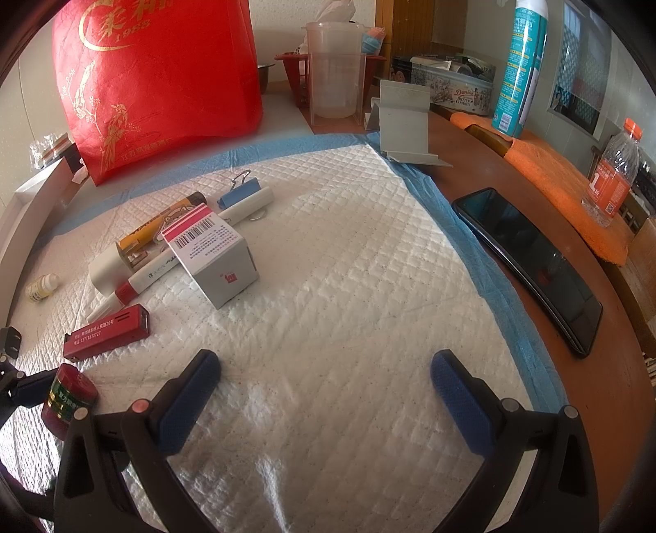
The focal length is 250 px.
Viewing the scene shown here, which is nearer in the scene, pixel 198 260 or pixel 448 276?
pixel 198 260

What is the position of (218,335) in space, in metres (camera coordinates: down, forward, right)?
(0.029, 0.118, -0.055)

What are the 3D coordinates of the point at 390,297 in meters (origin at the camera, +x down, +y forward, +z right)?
(0.011, 0.132, 0.035)

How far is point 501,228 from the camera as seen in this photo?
0.524ft

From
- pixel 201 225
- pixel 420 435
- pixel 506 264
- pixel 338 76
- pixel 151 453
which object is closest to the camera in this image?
pixel 151 453

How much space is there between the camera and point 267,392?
0.103 meters

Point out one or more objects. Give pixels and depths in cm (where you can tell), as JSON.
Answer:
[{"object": "black phone", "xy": [529, 262], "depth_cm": 14.1}, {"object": "spray can", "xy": [521, 66]}, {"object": "water bottle", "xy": [613, 172]}, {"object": "blue binder clip", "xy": [240, 190], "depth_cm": 17.2}, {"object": "red bag", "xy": [160, 78]}]

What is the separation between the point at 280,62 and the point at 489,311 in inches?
29.07

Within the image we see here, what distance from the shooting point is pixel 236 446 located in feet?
0.284

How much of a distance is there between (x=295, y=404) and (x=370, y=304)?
0.063 meters

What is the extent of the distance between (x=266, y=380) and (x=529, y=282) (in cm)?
17.4

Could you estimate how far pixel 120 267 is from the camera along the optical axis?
12.1 cm

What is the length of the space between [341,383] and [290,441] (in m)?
0.035

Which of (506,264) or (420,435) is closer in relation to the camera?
(420,435)

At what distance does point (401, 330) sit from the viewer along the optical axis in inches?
4.76

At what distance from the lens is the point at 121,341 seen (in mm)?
107

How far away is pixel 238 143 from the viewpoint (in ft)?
0.837

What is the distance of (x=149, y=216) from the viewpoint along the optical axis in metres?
0.180
